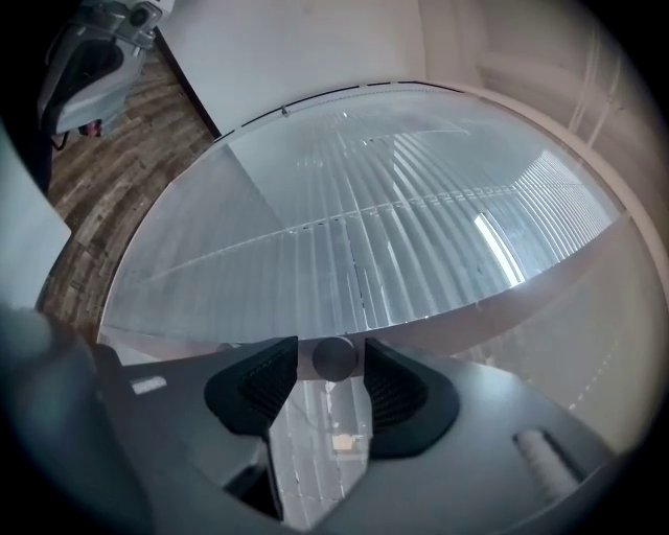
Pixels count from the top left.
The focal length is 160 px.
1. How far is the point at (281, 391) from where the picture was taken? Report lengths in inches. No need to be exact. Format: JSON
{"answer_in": 3}
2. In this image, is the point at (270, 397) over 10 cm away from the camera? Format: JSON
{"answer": false}
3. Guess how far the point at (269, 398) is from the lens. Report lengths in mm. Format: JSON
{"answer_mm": 61}
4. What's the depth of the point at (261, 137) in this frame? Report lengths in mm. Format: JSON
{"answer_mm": 541}
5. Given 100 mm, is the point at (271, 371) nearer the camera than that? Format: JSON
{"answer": true}
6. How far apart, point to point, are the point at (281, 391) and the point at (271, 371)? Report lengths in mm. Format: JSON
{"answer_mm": 17}
